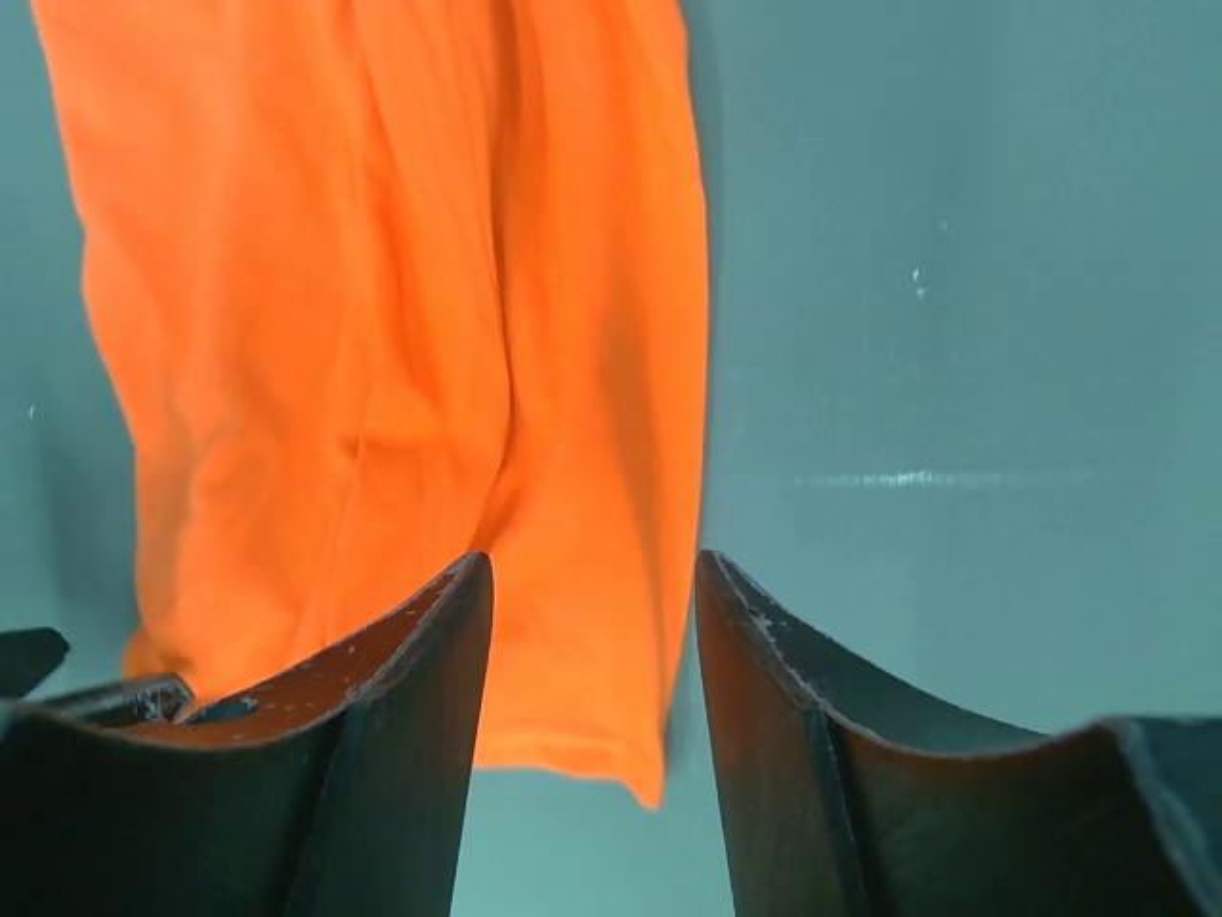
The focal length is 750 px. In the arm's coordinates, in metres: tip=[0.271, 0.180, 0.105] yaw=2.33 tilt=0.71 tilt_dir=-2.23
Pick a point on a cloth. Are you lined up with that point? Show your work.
Cloth: pixel (396, 285)
Going straight down, the gripper lands at: (630, 483)
Gap right in the picture ≈ -0.069 m
Gap up in the picture ≈ 0.059 m
Picture right, in the arm's axes = (cos(yaw), sin(yaw)) = (cos(2.33), sin(2.33)) = (-0.688, 0.725)
Picture up, in the arm's axes = (-sin(yaw), cos(yaw)) = (-0.725, -0.688)
Move = gap right × picture right + gap up × picture up = -0.069 × (-0.688, 0.725) + 0.059 × (-0.725, -0.688) = (0.005, -0.091) m
Target = tip + move = (0.271, 0.180) + (0.005, -0.091) = (0.276, 0.089) m
Distance to move = √(0.005² + (-0.091)²) = 0.091 m
Lined up (within 0.02 m)? 0.091 ≥ 0.02, so no
